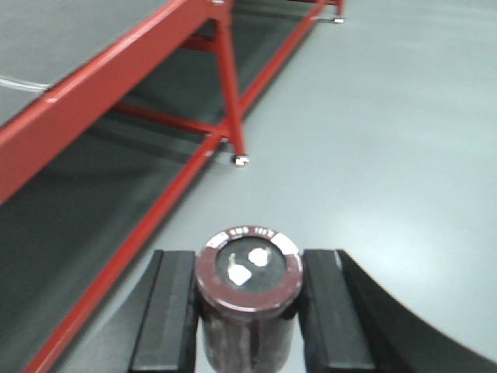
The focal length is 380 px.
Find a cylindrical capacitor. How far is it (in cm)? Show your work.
Pixel: (249, 266)
Opposite edges: (203, 299), (293, 299)
Apparent size = 293 − 203 = 90 px
Real size ≈ 2.5 cm
Depth = focal length × real size / apparent size = 380 × 2.5 / 90 = 10.6 cm
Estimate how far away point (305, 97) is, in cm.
191.1
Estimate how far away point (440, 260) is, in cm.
124.6
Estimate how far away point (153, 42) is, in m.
0.856
